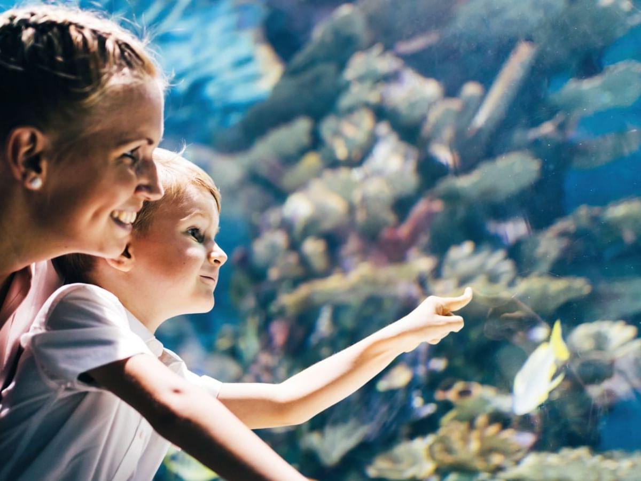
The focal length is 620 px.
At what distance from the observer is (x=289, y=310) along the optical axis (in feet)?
8.91

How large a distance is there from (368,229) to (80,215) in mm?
2094

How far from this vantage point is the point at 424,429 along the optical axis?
2.39 metres

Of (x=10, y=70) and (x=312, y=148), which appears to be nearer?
(x=10, y=70)

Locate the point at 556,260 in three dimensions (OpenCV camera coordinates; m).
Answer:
(0.82, 0.07, 2.16)

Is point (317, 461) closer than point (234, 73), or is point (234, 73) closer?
point (317, 461)

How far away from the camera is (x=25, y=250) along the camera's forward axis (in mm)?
601

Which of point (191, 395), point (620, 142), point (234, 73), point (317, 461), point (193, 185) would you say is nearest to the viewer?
point (191, 395)

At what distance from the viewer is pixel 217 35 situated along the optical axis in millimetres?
3141

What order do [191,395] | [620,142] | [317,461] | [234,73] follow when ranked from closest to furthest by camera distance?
[191,395] → [620,142] → [317,461] → [234,73]

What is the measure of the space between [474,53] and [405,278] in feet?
2.99

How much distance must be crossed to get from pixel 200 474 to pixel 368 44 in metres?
2.00

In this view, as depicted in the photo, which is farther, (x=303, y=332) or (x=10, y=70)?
(x=303, y=332)

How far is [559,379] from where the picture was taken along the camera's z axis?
2.10 m

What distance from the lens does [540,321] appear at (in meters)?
2.15

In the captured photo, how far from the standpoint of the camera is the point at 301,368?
8.68 ft

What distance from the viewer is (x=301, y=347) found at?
267 centimetres

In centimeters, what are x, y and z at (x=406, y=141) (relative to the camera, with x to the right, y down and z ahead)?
(36, -41, 262)

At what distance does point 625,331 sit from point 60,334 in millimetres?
1953

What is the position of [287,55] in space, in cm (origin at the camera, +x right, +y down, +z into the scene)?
(-16, -88, 297)

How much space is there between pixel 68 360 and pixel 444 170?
6.81 ft

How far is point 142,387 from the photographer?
0.52 m

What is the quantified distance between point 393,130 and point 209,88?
1.07 m
